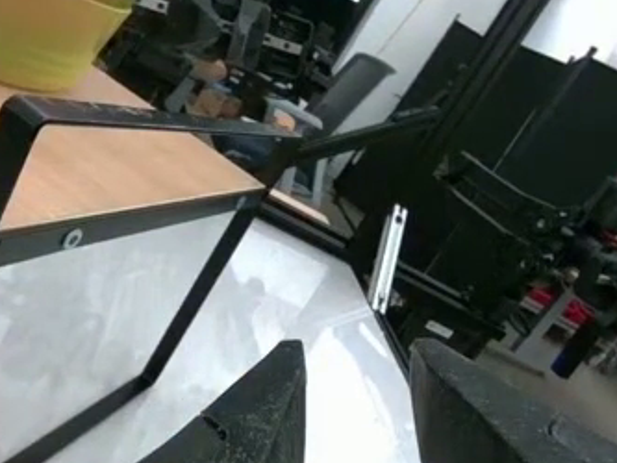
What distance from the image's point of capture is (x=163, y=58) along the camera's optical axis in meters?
0.702

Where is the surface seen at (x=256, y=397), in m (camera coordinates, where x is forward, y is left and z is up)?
(0.079, 0.007, -0.022)

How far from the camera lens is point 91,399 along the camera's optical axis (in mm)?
330

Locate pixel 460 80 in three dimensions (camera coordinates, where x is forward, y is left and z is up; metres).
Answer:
(0.765, -0.190, 0.189)

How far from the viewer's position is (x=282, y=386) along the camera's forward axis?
0.084m

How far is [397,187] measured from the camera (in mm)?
814

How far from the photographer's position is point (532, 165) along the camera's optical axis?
316.7 centimetres

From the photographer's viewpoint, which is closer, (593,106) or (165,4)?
(165,4)

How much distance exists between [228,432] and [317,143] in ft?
2.323

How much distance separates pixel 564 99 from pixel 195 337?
10.166ft

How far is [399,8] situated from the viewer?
3918 millimetres

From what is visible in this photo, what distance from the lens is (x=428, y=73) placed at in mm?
4031

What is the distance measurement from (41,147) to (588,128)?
327.4 centimetres

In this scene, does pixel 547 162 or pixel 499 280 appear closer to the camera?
pixel 499 280

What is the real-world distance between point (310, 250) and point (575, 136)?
8.889 ft

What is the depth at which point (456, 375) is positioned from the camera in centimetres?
8.9

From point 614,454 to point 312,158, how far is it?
2.386ft

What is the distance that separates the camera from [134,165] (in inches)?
9.19

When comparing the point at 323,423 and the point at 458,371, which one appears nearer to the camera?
the point at 458,371

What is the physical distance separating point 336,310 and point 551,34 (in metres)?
3.591

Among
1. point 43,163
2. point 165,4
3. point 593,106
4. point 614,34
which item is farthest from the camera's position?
point 614,34

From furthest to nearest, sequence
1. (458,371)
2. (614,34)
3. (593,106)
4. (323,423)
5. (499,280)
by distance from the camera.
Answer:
(614,34) → (593,106) → (499,280) → (323,423) → (458,371)

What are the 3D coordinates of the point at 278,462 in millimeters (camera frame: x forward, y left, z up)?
(69, 4, -27)
